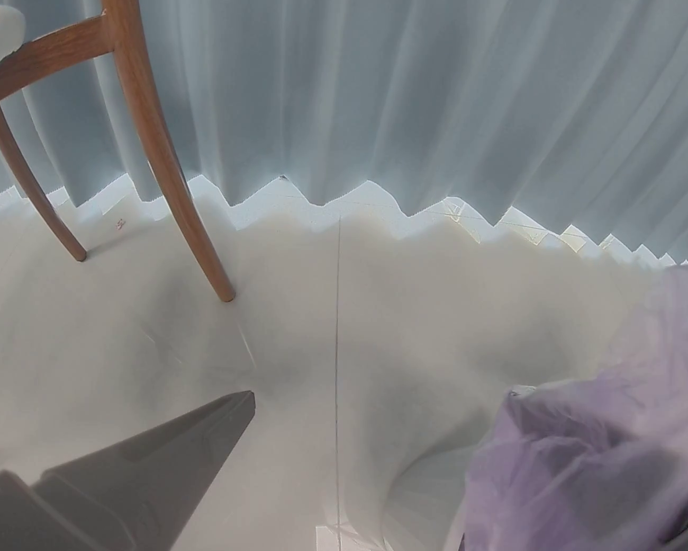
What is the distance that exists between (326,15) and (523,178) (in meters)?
0.459

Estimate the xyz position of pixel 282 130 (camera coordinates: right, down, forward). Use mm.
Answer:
(-119, -266, 468)

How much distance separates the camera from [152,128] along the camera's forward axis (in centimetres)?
19.1

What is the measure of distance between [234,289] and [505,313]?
0.497 meters

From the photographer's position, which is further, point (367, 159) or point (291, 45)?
point (367, 159)

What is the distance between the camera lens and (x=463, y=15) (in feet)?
0.828

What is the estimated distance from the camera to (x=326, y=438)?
0.339 m

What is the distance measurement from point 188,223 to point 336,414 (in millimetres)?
303

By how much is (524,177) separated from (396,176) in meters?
0.266

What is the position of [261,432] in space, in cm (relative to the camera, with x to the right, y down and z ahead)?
(-11.2, 20.7, 33.5)

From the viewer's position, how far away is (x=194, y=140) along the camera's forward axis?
1.535 ft

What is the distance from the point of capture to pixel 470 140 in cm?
45.6

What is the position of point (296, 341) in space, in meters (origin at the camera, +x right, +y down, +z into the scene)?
(-0.072, 0.100, 0.409)

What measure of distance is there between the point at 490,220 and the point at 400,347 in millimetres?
376

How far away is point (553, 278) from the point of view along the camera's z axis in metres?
0.544

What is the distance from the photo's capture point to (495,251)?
567mm

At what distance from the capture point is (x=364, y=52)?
1.033ft

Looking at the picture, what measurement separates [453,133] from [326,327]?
378 millimetres

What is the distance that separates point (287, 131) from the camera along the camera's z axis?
0.466 meters

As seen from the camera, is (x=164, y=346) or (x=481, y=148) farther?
(x=481, y=148)
